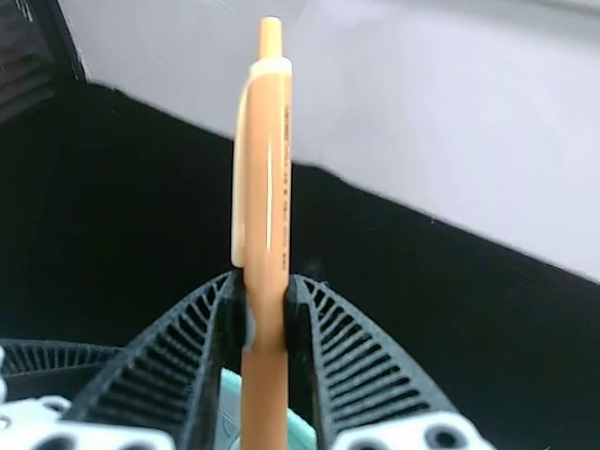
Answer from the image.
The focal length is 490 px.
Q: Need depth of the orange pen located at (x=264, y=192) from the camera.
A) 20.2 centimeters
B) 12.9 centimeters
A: B
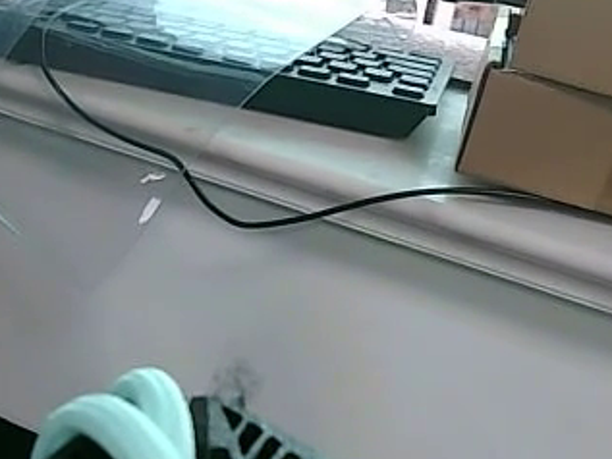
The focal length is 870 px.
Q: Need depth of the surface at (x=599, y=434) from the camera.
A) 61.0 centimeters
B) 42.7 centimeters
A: B
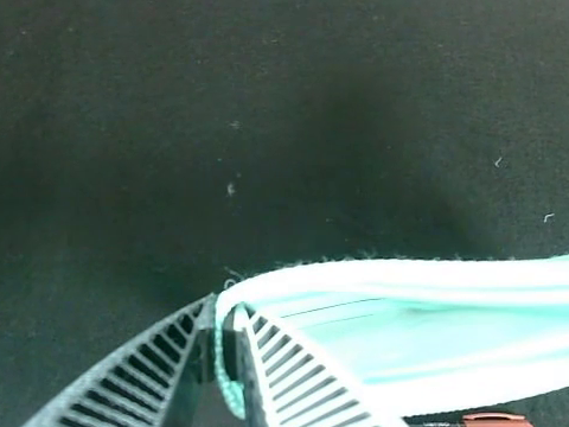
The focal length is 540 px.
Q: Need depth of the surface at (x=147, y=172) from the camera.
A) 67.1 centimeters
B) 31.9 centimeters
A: B
